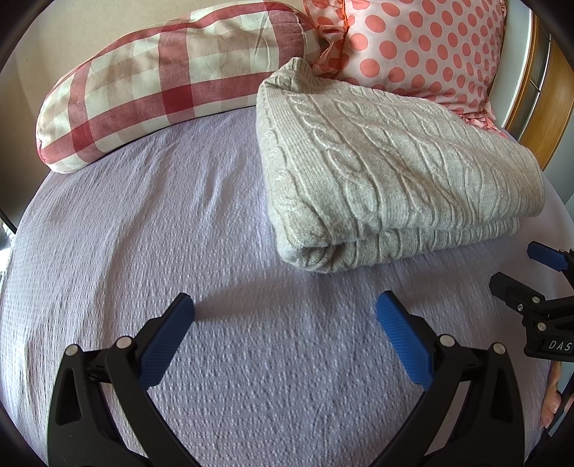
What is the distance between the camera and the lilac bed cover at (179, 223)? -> 140mm
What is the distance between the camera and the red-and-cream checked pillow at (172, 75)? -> 166mm
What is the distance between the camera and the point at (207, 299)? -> 113mm
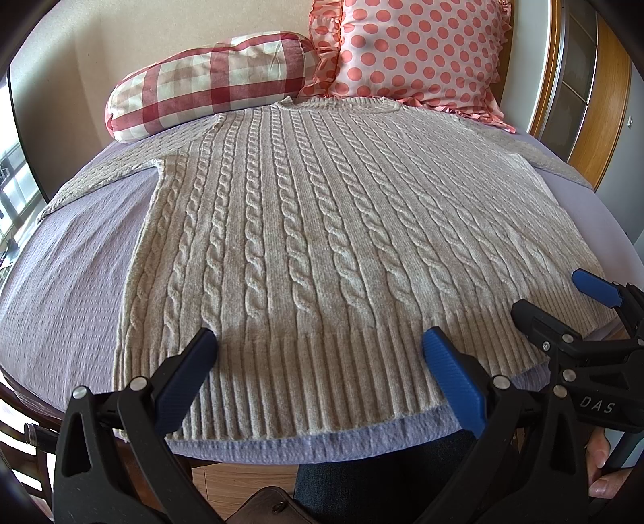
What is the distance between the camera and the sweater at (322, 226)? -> 162mm
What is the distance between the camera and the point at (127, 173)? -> 241mm
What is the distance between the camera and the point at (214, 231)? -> 158mm
